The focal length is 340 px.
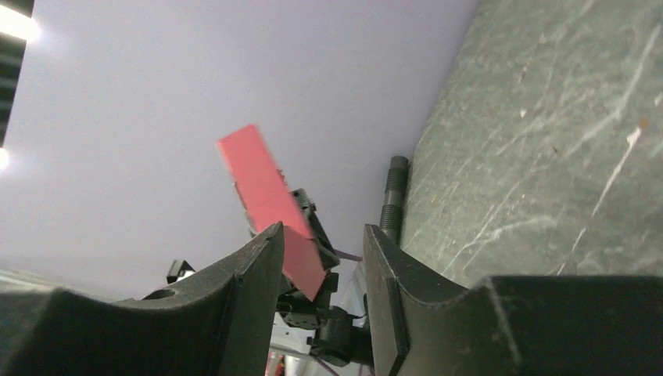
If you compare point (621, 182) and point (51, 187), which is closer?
point (621, 182)

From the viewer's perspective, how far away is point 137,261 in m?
0.829

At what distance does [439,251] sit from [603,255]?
0.278 meters

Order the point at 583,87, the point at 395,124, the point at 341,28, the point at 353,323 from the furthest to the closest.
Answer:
the point at 395,124, the point at 341,28, the point at 353,323, the point at 583,87

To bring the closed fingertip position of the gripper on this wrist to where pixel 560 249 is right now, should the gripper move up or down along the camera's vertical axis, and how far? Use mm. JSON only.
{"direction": "down", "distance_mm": 50}

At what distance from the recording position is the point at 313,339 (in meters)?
0.564

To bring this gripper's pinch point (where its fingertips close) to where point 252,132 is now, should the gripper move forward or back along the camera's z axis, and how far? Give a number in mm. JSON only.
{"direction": "forward", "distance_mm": 54}

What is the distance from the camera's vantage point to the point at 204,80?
0.750 meters

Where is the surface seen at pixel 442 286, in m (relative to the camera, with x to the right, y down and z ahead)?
(0.023, 0.022, 0.076)

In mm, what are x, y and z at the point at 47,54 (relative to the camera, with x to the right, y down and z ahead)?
(-606, -275, 700)

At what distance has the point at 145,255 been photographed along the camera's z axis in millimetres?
829

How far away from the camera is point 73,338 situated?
0.033 metres

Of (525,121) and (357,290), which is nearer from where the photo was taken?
(525,121)

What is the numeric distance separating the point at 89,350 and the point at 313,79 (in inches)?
31.11

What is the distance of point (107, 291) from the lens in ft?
2.747

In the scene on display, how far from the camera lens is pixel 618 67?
0.374 metres

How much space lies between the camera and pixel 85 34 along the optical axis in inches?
27.57

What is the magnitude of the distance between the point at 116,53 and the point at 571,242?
873mm

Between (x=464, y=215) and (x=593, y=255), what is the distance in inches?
8.93

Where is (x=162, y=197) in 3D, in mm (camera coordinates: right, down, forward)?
(-416, 27, 800)

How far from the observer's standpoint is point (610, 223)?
32.5 cm

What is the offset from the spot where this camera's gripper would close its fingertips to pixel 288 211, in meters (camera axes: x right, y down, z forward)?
(-0.021, -0.005, 0.035)

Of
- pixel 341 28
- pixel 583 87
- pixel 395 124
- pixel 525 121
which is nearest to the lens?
pixel 583 87

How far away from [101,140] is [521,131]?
33.06 inches

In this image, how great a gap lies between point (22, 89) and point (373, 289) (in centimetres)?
94.3

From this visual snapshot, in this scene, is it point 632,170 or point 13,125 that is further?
point 13,125

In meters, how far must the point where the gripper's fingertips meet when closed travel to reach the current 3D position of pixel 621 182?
0.336
